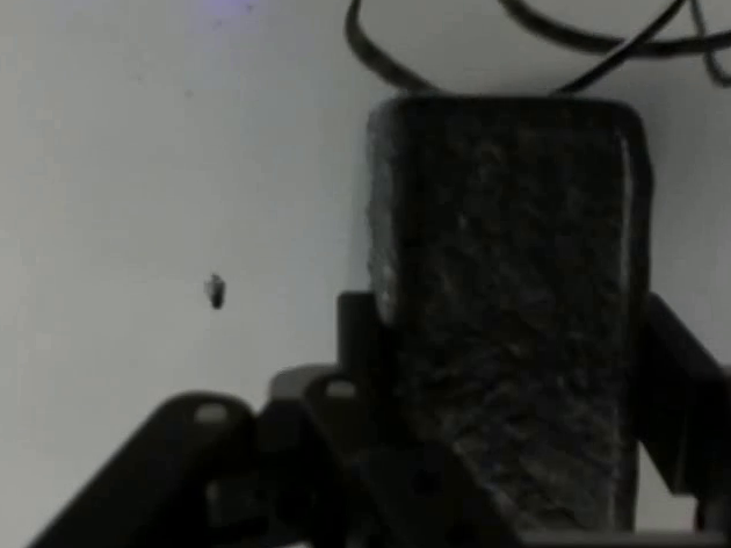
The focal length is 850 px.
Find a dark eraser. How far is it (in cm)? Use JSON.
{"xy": [511, 193], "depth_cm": 14.6}
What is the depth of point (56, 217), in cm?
18.2
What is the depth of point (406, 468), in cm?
9.8
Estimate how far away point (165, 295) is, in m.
0.19
